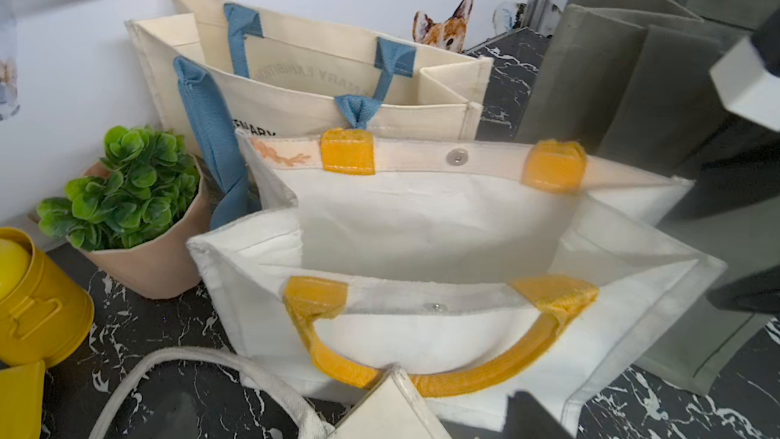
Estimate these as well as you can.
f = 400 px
Assuming grippers parked at each side edge of the image and the closer one picks things up, will the right gripper pick up the yellow tin at <1, 291>?
1. yes 2. no
2
To group a napkin with the yellow tin at <1, 291>, which side of the photo, right or left, should it be placed on?
1. left 2. right
1
Should a person facing the camera turn right to look at the potted plant?
1. no 2. yes
2
Does the potted plant fall inside the left half of the frame?
1. no 2. yes
2
